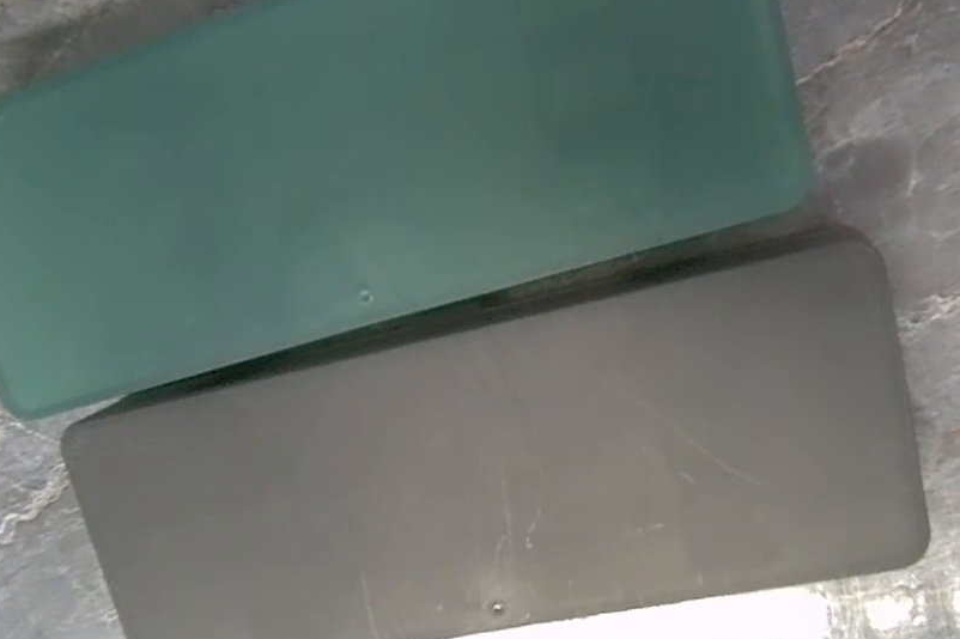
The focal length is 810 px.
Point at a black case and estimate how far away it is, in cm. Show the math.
Position in the image: (493, 449)
Opposite edges: (93, 537), (907, 386)
Span in pixels = sqrt((907 - 93)^2 + (537 - 386)^2) = 828 px
Actual span: about 18.8 cm
Depth = focal length * actual span / span in pixels = 810 * 18.8 / 828 = 18.4 cm
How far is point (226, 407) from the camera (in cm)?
18.1
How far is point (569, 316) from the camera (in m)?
0.166
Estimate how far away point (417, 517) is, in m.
0.181
